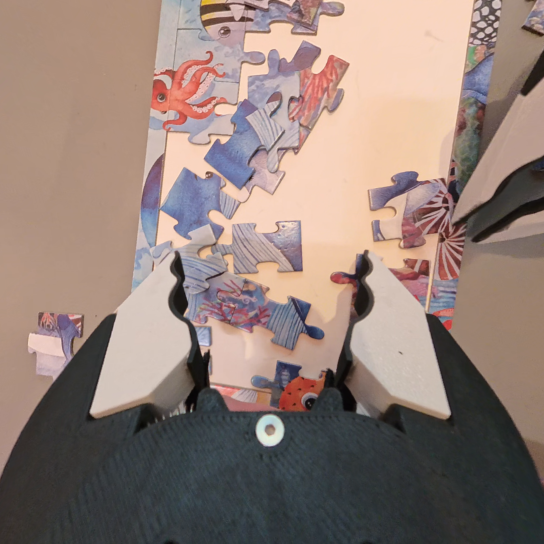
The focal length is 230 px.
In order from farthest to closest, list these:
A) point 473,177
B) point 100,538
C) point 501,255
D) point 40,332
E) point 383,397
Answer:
point 40,332 → point 501,255 → point 473,177 → point 383,397 → point 100,538

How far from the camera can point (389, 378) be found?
6.4cm

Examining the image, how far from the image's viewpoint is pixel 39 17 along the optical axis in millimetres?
162

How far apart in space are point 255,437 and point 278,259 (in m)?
0.11

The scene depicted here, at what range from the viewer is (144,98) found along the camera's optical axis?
15.8 cm

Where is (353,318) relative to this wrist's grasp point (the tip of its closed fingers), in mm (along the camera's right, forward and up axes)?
(54, 0, -46)

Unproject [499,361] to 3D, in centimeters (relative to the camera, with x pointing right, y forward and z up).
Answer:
(14.5, 14.5, -5.7)

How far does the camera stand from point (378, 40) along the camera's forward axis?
0.15 m

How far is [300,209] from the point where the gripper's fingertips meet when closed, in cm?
3.3

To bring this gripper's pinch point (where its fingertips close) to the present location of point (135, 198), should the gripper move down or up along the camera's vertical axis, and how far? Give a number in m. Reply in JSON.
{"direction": "up", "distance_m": 0.036}

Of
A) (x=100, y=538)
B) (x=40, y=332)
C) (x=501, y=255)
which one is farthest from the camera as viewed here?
(x=40, y=332)

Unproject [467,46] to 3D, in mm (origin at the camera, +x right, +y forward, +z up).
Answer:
(122, 143, 141)

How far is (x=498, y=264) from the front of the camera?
144 mm

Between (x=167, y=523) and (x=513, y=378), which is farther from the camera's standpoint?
(x=513, y=378)

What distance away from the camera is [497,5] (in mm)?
140

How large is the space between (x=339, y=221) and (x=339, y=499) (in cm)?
13.8

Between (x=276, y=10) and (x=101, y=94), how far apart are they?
0.13 meters

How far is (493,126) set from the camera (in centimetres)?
14.3

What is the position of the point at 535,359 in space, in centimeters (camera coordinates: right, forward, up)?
(16.6, 14.4, -5.5)

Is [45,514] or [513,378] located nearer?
[45,514]

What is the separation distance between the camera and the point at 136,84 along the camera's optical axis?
158 millimetres

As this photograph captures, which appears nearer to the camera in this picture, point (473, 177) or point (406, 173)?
point (473, 177)

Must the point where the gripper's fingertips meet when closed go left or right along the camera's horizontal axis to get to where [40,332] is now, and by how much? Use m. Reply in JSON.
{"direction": "left", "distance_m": 0.170}

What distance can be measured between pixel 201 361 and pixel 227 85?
0.17 m

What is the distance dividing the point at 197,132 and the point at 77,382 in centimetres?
15.7

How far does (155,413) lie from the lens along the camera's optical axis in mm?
61

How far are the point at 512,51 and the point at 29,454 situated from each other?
0.922 ft
